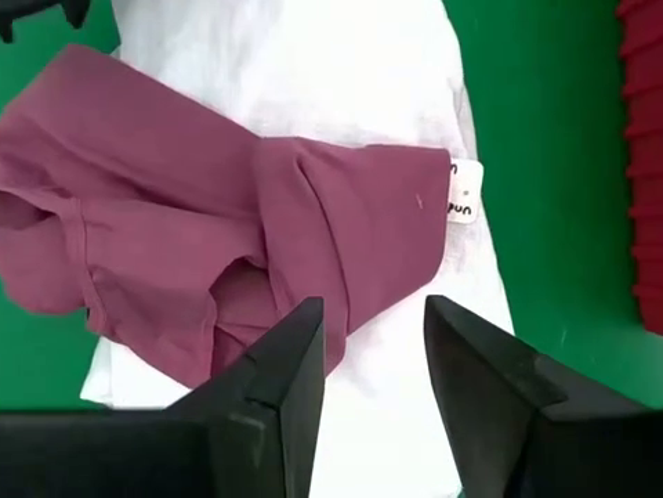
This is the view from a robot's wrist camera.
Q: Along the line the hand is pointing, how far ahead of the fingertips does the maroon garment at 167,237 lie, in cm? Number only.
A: 8.6
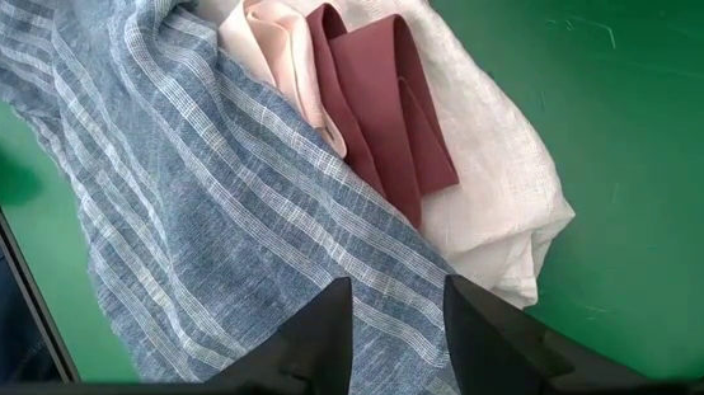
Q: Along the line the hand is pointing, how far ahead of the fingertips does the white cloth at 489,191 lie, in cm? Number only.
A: 10.6
